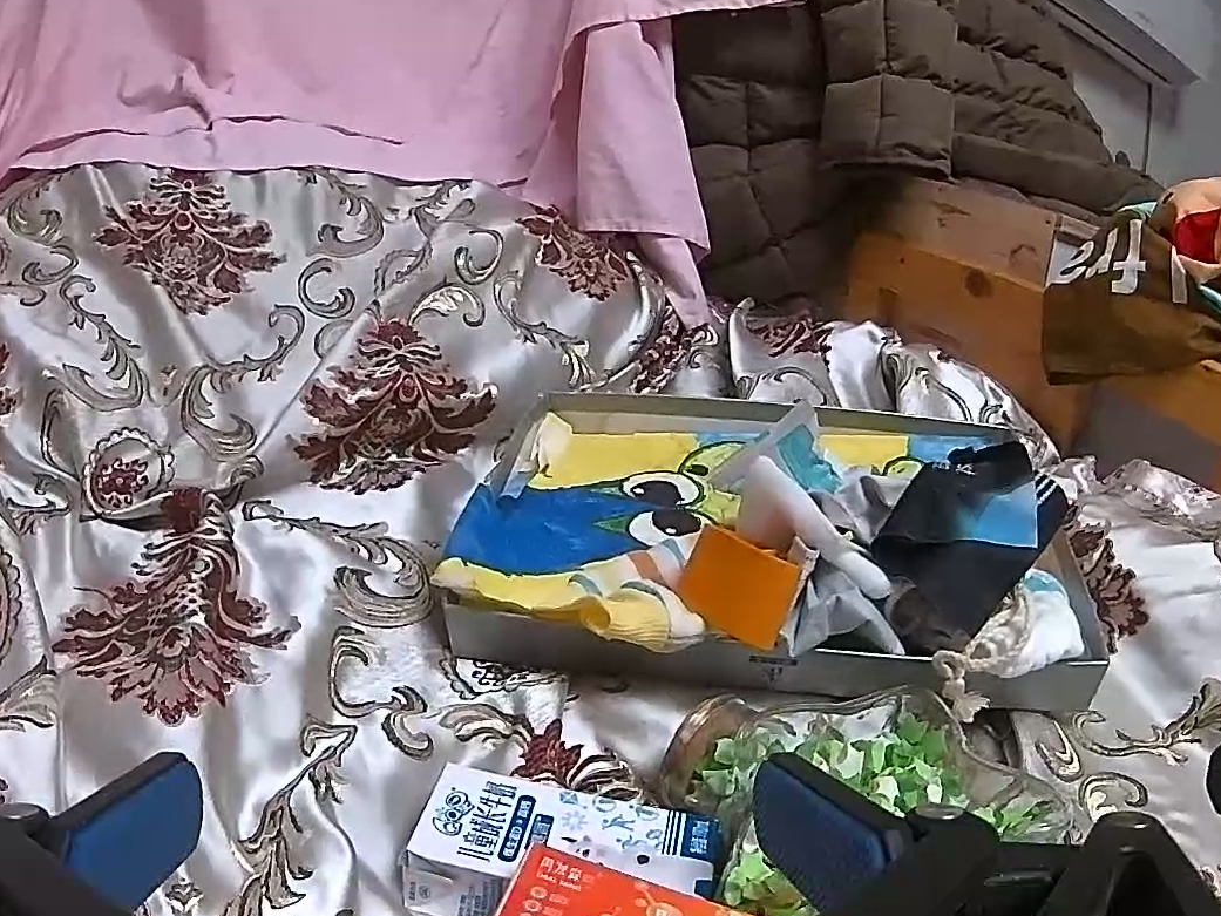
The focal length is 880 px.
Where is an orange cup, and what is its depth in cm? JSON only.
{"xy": [739, 582], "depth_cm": 38.8}
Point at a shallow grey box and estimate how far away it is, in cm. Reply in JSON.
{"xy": [774, 666], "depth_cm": 40.1}
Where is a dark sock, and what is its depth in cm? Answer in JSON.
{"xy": [956, 517], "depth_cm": 38.0}
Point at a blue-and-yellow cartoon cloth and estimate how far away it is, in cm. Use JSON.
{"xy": [563, 529], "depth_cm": 54.4}
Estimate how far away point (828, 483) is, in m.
0.448
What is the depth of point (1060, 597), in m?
0.386
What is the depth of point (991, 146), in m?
0.726
